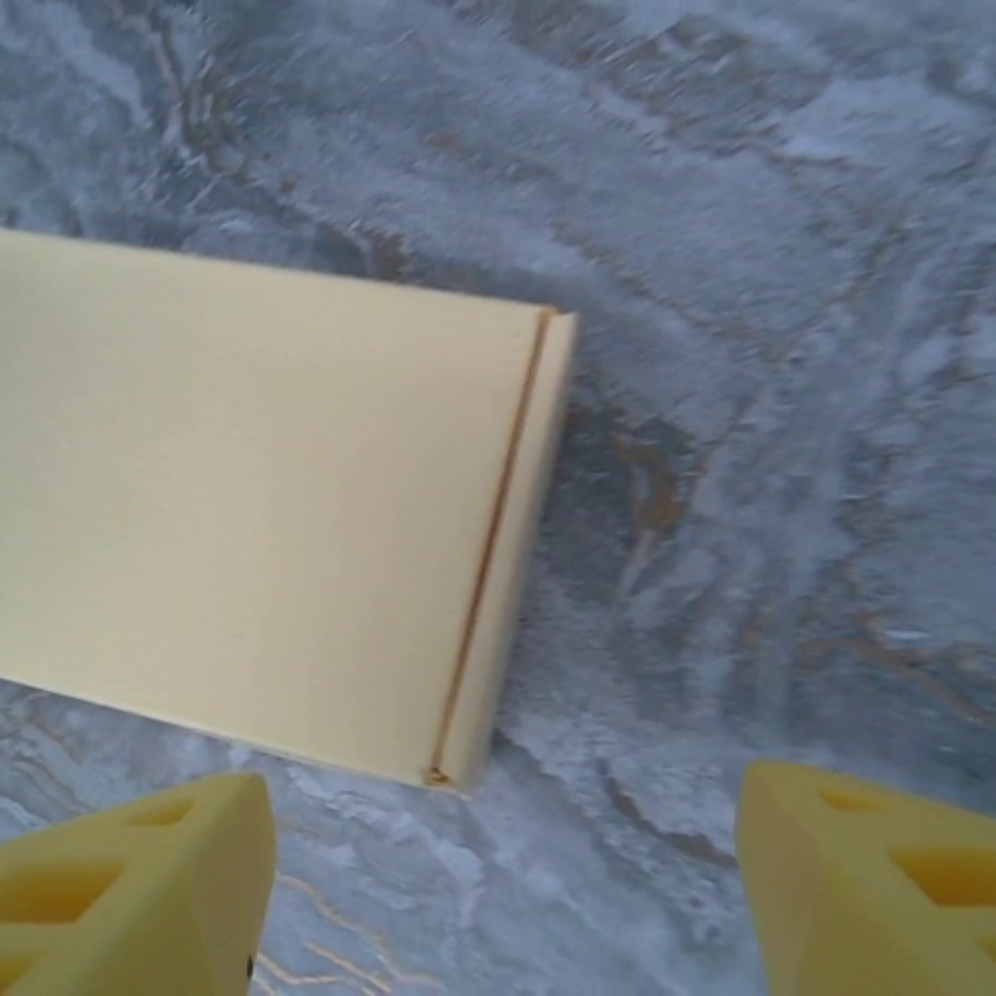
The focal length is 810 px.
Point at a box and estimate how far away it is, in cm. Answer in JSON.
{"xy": [227, 499], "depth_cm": 17.1}
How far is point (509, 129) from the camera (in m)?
0.240
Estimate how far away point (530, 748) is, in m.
0.192
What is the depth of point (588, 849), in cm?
18.4
